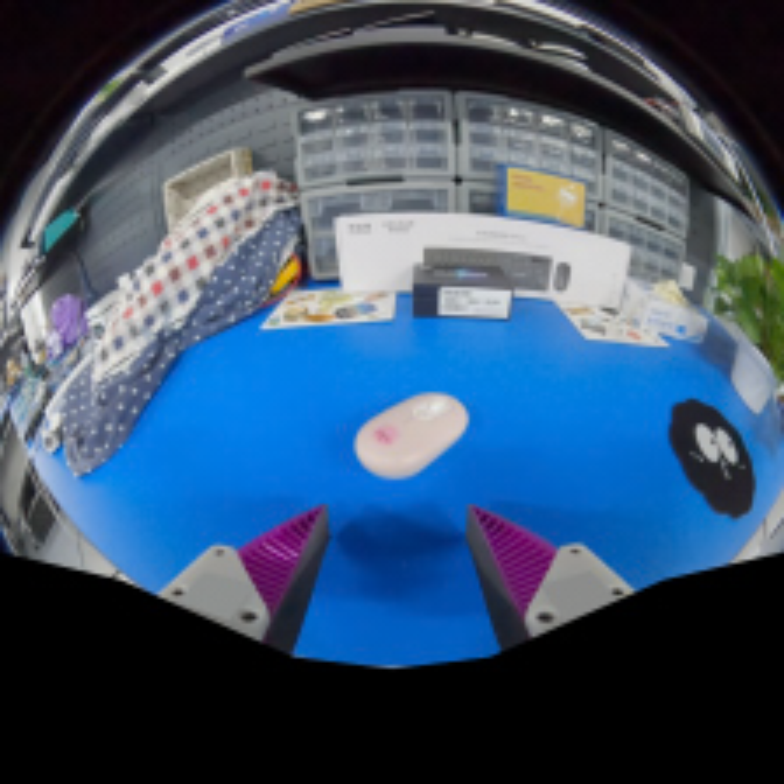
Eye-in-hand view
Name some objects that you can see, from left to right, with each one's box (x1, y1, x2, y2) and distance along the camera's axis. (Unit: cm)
checkered cloth: [91, 172, 298, 385]; 35.8 cm
woven basket: [161, 147, 252, 231]; 53.5 cm
illustrated paper card: [262, 290, 396, 329]; 50.0 cm
clear plastic drawer cabinet: [301, 182, 455, 280]; 48.2 cm
pink computer mouse: [354, 392, 469, 480]; 23.0 cm
small black box: [413, 262, 514, 318]; 40.7 cm
clear plastic drawer cabinet: [458, 182, 602, 234]; 44.3 cm
yellow and blue box: [497, 164, 584, 228]; 37.5 cm
illustrated paper card: [560, 304, 668, 346]; 41.9 cm

